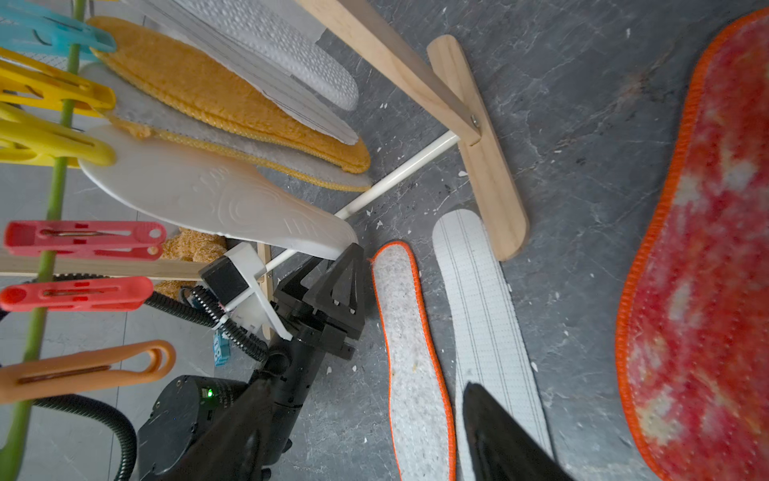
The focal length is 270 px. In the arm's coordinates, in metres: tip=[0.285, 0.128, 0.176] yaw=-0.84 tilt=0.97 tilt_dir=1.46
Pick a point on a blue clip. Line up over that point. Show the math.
Blue clip: at (52, 39)
Going straight down, the gripper lands at: (520, 343)
Gap right in the picture ≈ -0.145 m
Gap up in the picture ≈ 0.162 m
Picture right, in the arm's axes = (cos(yaw), sin(yaw)) = (cos(-0.84), sin(-0.84)) = (0.667, -0.745)
Picture up, in the arm's axes = (-sin(yaw), cos(yaw)) = (0.745, 0.667)
Move = gap right × picture right + gap up × picture up = -0.145 × (0.667, -0.745) + 0.162 × (0.745, 0.667) = (0.024, 0.216) m
New position = tip + move = (0.285, 0.128) + (0.024, 0.216) = (0.309, 0.344) m
Length of the move = √(0.024² + 0.216²) = 0.217 m
Lined up to begin with (within 0.02 m)? 0.217 ≥ 0.02, so no
